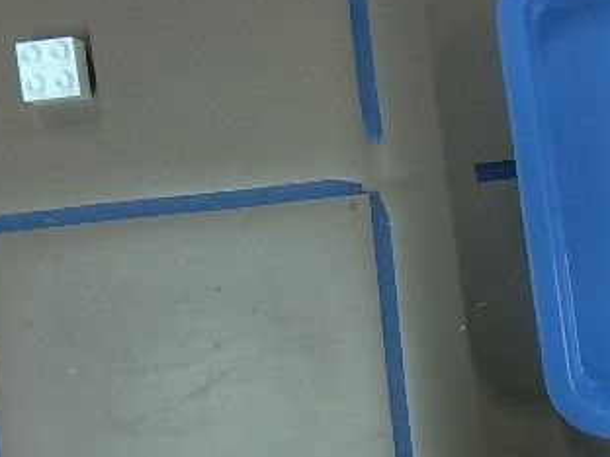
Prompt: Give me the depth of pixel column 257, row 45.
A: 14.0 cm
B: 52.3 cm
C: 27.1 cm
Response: B

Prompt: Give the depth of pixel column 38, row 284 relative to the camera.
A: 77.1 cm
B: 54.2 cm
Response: B

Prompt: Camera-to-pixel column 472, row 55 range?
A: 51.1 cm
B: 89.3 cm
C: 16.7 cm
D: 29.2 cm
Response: A

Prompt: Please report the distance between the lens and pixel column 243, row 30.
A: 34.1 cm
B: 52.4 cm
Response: B

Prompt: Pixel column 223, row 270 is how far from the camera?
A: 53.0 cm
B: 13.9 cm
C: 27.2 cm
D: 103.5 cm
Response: A

